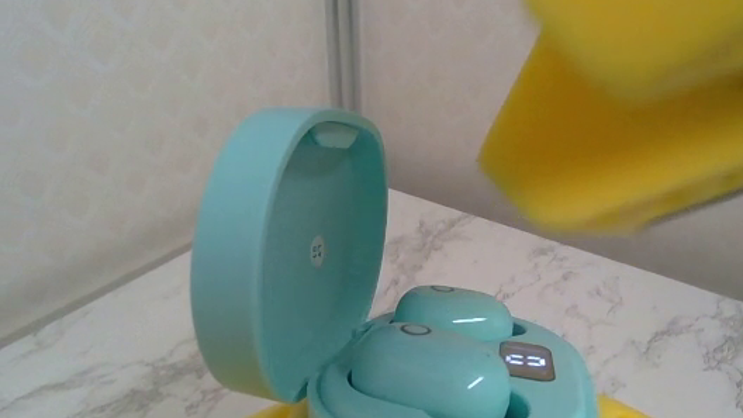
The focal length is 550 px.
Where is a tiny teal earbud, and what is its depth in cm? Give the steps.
Position in the image: (445, 375)
Edge pixels: (357, 344), (510, 398)
Size in pixels = sqrt((510 - 357)^2 + (398 - 344)^2) = 162 px
True size ≈ 2.1 cm
Distance = focal length * true size / size in pixels = 550 * 2.1 / 162 = 7.1 cm
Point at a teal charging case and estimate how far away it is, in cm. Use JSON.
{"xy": [289, 238], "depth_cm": 8.3}
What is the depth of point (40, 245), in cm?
53.2
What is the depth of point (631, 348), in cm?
54.7
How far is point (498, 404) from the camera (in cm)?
6.6
